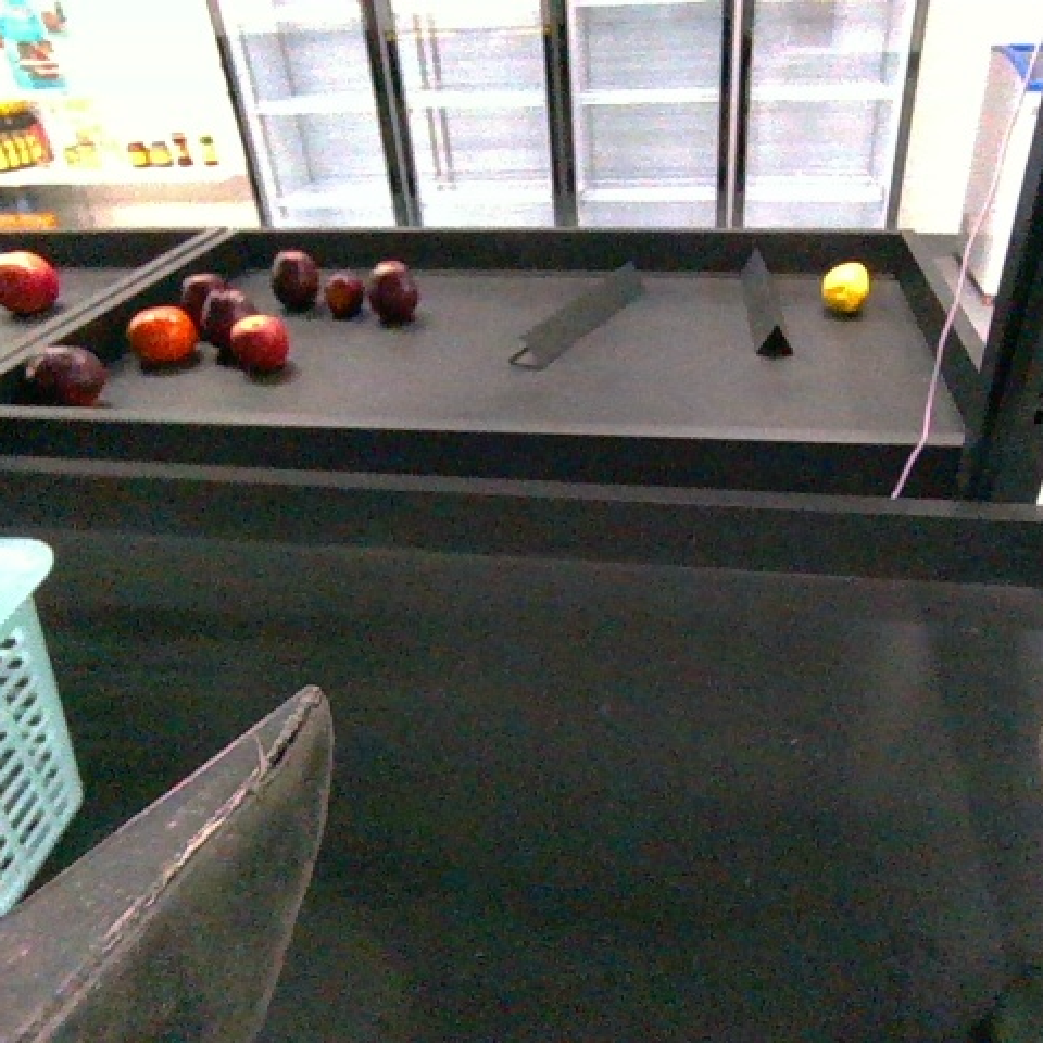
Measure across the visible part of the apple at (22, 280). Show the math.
Real size ≈ 10.0 cm
Endpoints: (22, 250), (22, 313)
Apparent size = 313 − 250 = 63 px
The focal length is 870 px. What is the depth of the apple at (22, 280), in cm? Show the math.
Depth = focal length × real size ÷ apparent size = 870 × 10.0 ÷ 63 = 138.1 cm
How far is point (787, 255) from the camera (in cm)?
148.9
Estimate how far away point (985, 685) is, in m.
0.66
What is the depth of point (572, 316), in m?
1.27
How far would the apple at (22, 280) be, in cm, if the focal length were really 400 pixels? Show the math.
Depth = focal length × real size ÷ apparent size = 400 × 10.0 ÷ 63 = 63.5 cm
